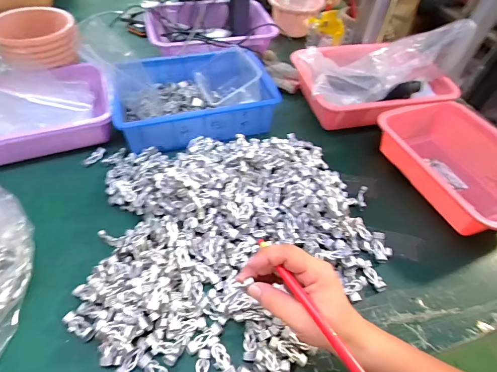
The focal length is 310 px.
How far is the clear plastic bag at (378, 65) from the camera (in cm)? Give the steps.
Edge pixels: (301, 59), (476, 27)
True span ≈ 36.4 cm
Apparent span = sqrt((476 - 301)^2 + (59 - 27)^2) = 178 px
Depth = focal length * true span / apparent span = 310 * 36.4 / 178 = 63.4 cm
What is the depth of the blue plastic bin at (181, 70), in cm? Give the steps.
Edge pixels: (111, 111), (280, 93)
True span ≈ 33.6 cm
Apparent span = sqrt((280 - 111)^2 + (111 - 93)^2) = 170 px
Depth = focal length * true span / apparent span = 310 * 33.6 / 170 = 61.3 cm
